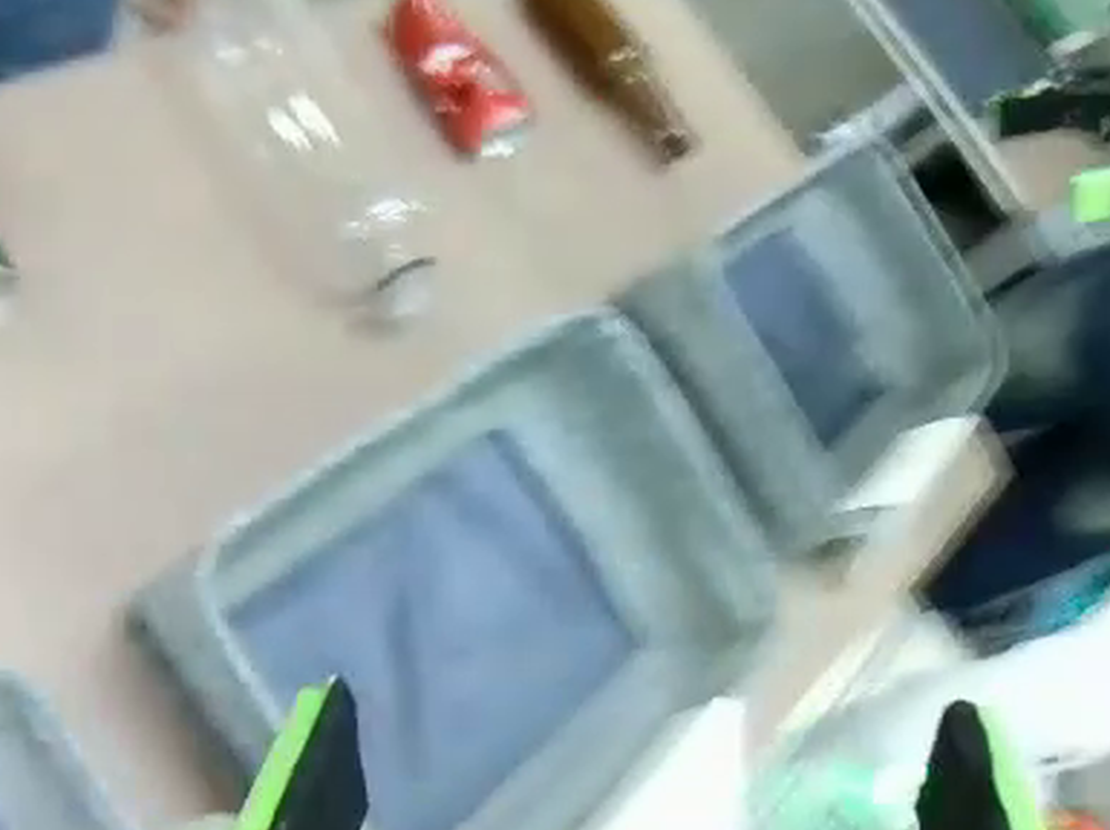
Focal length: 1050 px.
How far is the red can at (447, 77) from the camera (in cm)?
72.7
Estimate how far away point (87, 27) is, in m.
0.698
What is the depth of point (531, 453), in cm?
61.7
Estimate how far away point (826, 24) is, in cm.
297.4
